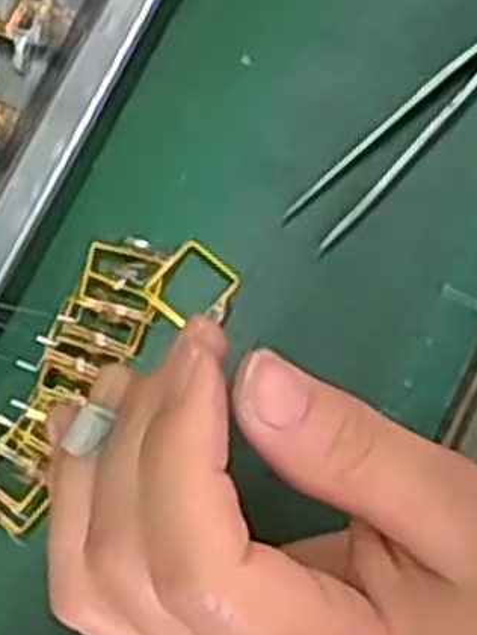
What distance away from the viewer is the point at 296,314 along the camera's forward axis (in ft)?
0.94

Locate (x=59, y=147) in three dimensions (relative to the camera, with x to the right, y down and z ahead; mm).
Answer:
(-47, -45, 296)

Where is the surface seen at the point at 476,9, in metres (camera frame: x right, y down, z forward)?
(0.063, -0.082, 0.298)

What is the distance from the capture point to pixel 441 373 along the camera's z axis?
0.28m

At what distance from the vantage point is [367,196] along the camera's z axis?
0.29 metres

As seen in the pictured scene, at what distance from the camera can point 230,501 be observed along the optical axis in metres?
0.20

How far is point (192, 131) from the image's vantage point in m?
0.30

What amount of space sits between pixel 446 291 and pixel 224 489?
111 mm

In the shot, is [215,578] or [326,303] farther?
[326,303]

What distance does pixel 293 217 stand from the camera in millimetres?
290

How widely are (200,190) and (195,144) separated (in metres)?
0.01

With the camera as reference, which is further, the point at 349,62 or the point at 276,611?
the point at 349,62

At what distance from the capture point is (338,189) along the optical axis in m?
0.29

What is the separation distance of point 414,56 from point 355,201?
43mm

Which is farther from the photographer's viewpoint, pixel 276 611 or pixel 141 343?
pixel 141 343

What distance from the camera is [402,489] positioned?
0.21 metres

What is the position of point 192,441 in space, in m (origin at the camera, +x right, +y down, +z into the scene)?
(-0.008, 0.022, 0.197)

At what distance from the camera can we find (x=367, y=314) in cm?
28.5

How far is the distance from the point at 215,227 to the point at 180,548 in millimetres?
117

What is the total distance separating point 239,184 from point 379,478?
10.8 centimetres

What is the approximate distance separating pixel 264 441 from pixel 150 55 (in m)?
0.14
